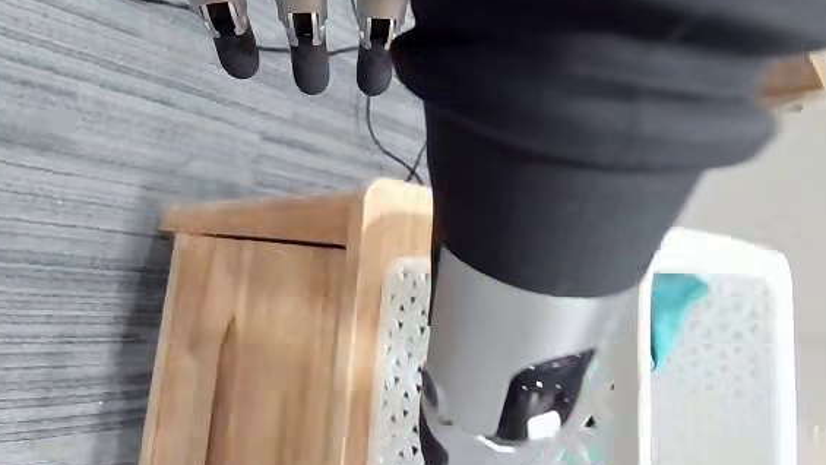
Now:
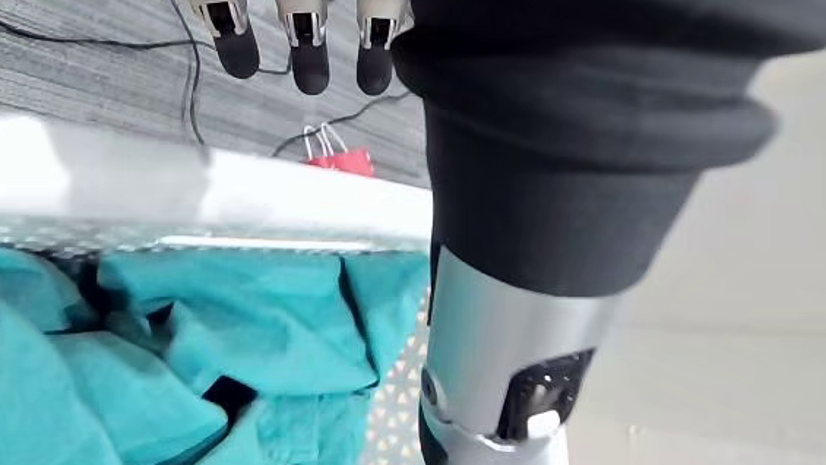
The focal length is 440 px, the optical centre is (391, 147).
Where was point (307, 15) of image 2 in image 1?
on the gripper
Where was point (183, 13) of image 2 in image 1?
hidden
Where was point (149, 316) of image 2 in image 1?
hidden
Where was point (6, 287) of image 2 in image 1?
hidden
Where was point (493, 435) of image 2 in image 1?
on the gripper
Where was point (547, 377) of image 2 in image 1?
on the gripper
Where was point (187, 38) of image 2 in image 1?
hidden
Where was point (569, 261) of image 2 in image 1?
on the gripper
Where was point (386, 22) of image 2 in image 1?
on the gripper
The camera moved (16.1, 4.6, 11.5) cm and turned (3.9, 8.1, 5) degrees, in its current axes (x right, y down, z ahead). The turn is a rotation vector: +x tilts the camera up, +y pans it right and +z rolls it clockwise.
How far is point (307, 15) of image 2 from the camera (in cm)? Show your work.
In image 1: it moves with the camera, so can't triangulate
Estimated depth: about 15.8 cm
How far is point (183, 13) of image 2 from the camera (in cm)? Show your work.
In image 1: hidden, so can't triangulate
Estimated depth: about 72.4 cm
